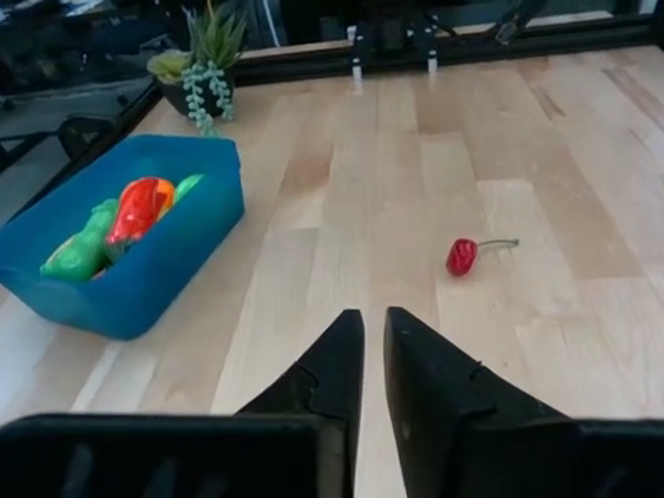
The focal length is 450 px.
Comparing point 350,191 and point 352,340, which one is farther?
point 350,191

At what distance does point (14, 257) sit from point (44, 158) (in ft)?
8.900

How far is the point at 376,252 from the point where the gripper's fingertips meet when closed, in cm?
25.0

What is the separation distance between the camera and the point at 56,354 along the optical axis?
31.7cm

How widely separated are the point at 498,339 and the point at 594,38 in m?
0.542

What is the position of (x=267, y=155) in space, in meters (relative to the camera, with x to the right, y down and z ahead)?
(-0.073, -0.106, 0.509)

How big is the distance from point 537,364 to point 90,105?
358.5 cm

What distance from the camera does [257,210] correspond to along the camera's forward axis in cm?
42.5

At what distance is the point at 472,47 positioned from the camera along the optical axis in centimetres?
63.1

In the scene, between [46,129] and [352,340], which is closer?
[352,340]

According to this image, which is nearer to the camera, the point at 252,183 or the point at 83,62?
the point at 252,183

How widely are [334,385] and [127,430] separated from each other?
38 mm

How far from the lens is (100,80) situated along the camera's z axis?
3.304m

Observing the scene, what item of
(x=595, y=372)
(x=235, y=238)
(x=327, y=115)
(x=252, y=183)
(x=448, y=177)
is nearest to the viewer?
(x=595, y=372)

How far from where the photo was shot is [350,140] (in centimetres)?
50.9

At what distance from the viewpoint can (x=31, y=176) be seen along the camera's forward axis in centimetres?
242.7

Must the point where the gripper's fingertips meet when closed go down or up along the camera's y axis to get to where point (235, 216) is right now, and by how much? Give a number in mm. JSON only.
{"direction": "up", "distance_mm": 50}

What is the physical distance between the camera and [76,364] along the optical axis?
0.308 meters

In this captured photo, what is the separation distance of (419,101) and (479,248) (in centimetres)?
28.4

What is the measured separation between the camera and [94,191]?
1.305ft

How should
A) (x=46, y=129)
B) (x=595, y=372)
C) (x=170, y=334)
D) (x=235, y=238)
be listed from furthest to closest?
(x=46, y=129)
(x=235, y=238)
(x=170, y=334)
(x=595, y=372)

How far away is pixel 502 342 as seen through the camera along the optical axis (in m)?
0.277

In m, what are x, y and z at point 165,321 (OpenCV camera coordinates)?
(-0.123, 0.053, 0.329)

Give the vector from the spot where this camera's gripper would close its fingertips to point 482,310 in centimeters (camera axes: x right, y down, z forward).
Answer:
(9.0, 2.1, 18.9)

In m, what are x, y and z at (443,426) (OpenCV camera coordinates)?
(0.016, 0.025, 0.064)

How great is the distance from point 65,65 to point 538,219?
151.49 inches

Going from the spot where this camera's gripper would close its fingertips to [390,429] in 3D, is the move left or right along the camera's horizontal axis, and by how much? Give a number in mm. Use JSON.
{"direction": "right", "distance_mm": 22}
